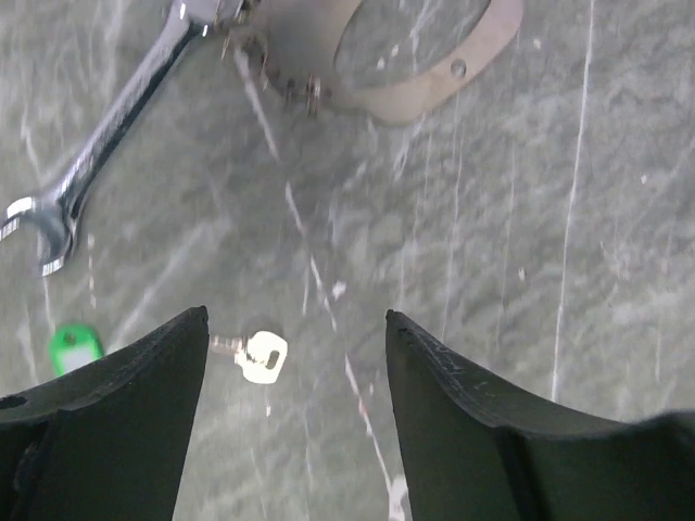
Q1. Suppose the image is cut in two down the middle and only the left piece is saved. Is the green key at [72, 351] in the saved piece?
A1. yes

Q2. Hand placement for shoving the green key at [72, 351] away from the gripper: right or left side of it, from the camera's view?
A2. right

